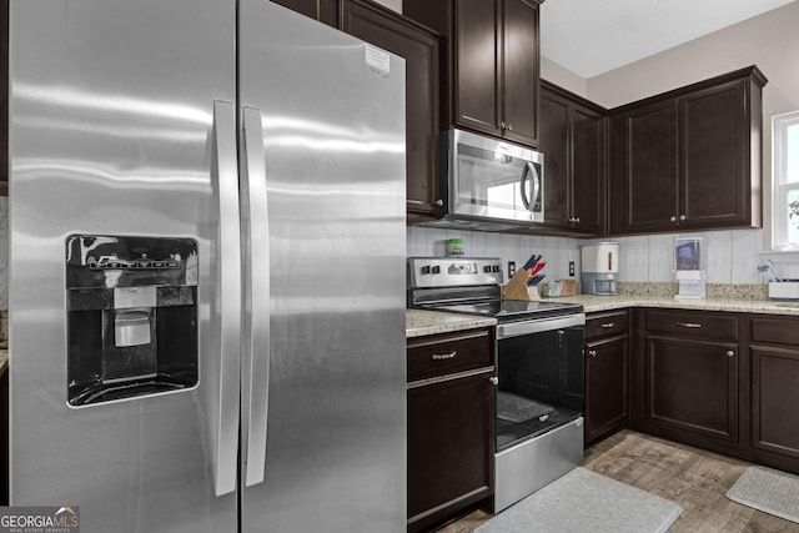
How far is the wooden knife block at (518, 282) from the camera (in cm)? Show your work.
Edge pixels: (502, 290), (538, 290)
Real span ~ 23.4 cm
Span in pixels = 538 - 502 = 36 px
Focal length ~ 420 px
Depth = focal length * real span / span in pixels = 420 * 23.4 / 36 = 273.0 cm
